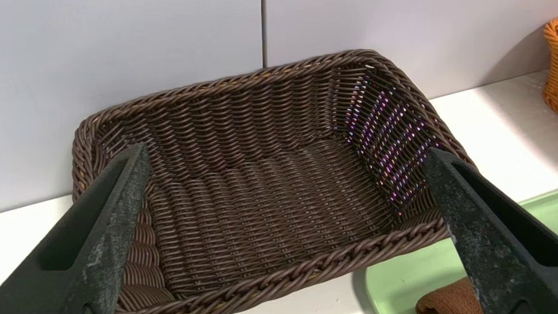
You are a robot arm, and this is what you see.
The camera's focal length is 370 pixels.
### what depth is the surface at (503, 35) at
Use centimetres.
Approx. 43.1 centimetres

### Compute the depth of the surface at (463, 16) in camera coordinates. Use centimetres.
Approx. 38.5 centimetres

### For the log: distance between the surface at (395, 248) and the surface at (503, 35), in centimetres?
Approx. 31.9 centimetres

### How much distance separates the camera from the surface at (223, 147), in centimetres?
Approx. 37.7 centimetres

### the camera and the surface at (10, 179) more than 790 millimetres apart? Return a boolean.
False

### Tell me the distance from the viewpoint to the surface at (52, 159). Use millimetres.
Approx. 343 millimetres

